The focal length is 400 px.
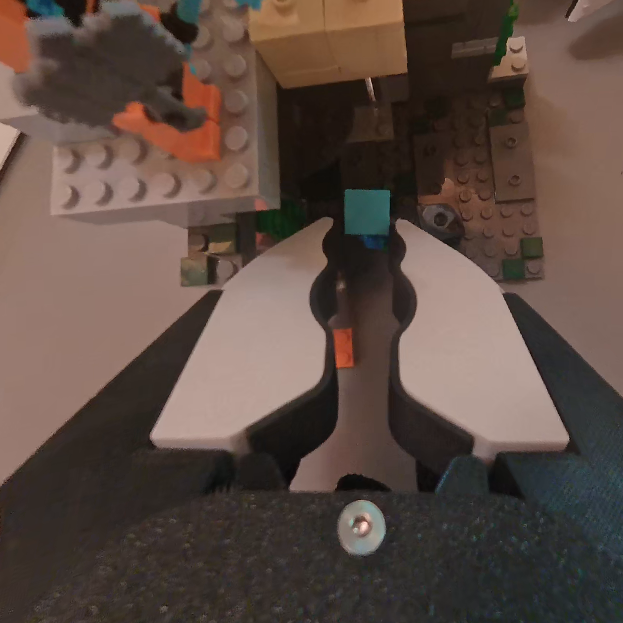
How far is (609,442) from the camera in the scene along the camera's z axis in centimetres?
6.1

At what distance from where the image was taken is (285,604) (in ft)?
0.160

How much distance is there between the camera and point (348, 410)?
0.176 m

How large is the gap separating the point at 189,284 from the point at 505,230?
0.394ft

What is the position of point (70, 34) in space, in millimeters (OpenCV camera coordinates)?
(-24, -29, 41)

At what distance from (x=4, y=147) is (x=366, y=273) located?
196mm

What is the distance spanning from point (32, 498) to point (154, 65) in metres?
0.061

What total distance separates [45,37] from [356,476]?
170 mm

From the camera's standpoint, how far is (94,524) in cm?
6.2

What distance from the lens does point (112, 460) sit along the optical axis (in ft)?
0.224

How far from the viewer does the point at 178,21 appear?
61 mm

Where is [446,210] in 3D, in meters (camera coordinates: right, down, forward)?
(0.053, -0.040, 0.146)

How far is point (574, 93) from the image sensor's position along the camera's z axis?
145 millimetres

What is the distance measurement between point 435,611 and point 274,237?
4.03 inches

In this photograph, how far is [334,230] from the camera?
118mm

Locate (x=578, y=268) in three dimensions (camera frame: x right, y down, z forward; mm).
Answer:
(110, -18, 148)

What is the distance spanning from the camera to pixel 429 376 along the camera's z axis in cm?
7.4
